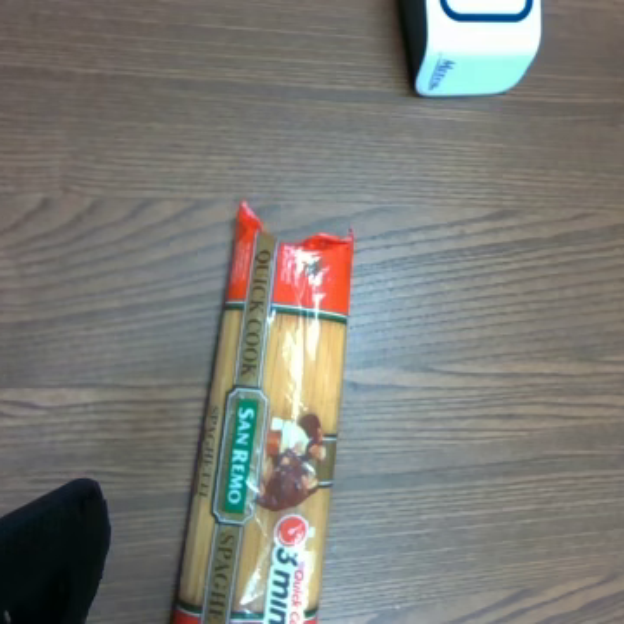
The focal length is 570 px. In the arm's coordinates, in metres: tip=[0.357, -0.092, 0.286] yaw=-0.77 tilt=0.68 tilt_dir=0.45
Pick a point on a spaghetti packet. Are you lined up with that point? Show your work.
Spaghetti packet: pixel (255, 546)
Spot straight below the gripper: (276, 441)
Offset right in the image ≈ -0.009 m
Offset up in the image ≈ -0.060 m
Image right, in the arm's axes = (cos(yaw), sin(yaw)) = (cos(-0.77), sin(-0.77)) = (0.718, -0.696)
Image up, in the arm's axes = (-sin(yaw), cos(yaw)) = (0.696, 0.718)
Move = offset right × image right + offset up × image up = -0.009 × (0.718, -0.696) + (-0.060) × (0.696, 0.718) = (-0.048, -0.037) m
New position = tip + move = (0.357, -0.092) + (-0.048, -0.037) = (0.309, -0.129) m
Length of the move = √((-0.048)² + (-0.037)²) = 0.061 m
Lined up (within 0.02 m)? 0.061 ≥ 0.02, so no
